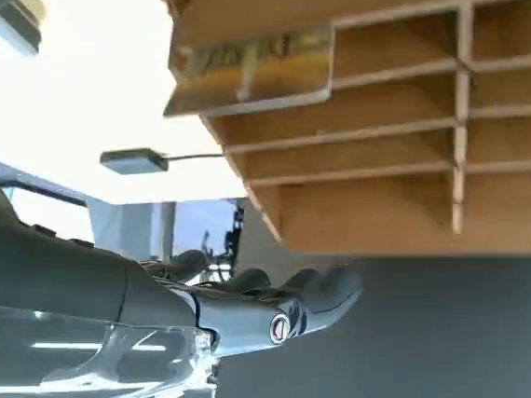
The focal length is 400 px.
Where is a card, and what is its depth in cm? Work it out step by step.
Position in the image: (252, 73)
Edge pixels: (177, 85), (331, 57)
Apparent span = √((331 - 177)² + (85 - 57)²) = 157 px
Real span ≈ 5.2 cm
Distance from the camera = focal length × real span / apparent span = 400 × 5.2 / 157 = 13.2 cm
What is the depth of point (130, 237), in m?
1.573
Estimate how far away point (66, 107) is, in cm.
37.7
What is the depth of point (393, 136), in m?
0.188
